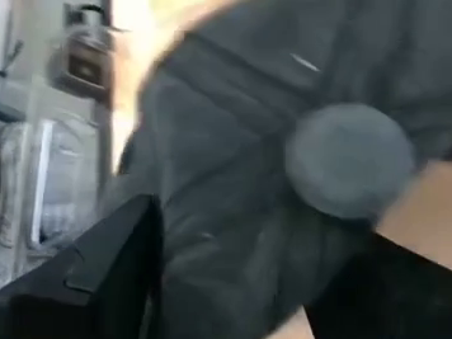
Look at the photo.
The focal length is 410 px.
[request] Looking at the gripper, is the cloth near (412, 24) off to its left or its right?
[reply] Right.
